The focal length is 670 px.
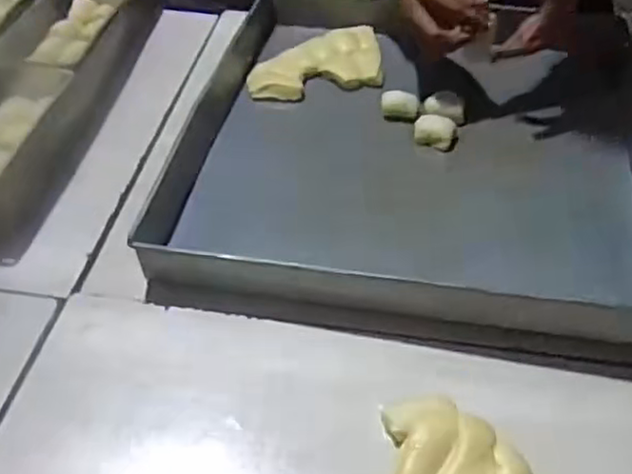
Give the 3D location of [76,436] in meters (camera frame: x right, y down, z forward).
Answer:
(-0.173, 0.144, 0.486)

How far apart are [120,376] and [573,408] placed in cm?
33.7

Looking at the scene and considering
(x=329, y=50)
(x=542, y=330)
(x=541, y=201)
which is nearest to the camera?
(x=542, y=330)

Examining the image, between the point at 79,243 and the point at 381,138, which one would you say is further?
the point at 381,138

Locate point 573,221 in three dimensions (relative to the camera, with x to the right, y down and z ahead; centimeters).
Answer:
(24.0, -1.5, 61.4)

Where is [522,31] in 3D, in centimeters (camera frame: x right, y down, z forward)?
(21.4, -21.3, 68.5)

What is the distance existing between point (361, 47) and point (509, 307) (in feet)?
1.312

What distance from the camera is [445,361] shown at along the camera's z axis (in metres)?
0.516

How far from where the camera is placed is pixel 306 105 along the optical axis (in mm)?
764

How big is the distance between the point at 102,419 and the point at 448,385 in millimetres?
260

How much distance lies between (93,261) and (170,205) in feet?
0.283

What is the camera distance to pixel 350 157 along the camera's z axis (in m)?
0.723

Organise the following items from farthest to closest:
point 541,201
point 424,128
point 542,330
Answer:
point 424,128 > point 541,201 > point 542,330

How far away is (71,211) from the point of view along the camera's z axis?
2.160ft

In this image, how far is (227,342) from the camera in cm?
54.1

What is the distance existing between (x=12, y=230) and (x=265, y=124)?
0.284m

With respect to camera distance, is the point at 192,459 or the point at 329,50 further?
the point at 329,50

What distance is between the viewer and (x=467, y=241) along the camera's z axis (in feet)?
2.107

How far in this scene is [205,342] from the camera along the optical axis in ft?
1.778

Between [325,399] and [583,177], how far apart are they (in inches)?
13.09

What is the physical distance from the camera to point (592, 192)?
62.2cm

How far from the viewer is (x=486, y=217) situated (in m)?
0.650
